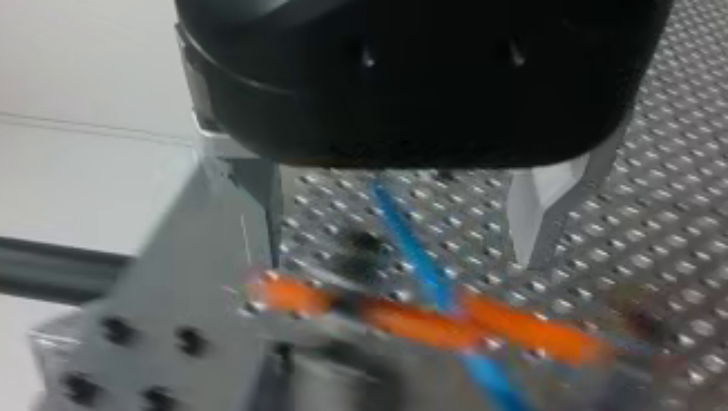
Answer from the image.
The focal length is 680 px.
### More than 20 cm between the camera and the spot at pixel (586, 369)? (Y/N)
Y

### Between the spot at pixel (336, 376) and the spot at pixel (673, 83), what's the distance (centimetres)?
Around 36.1 cm.

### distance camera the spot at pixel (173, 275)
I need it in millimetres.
Around 304 mm.

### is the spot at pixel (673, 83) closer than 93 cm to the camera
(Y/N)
Y

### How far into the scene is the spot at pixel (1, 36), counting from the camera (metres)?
Roughly 1.531 m.

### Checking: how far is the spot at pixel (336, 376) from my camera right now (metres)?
It's 0.259 m away.

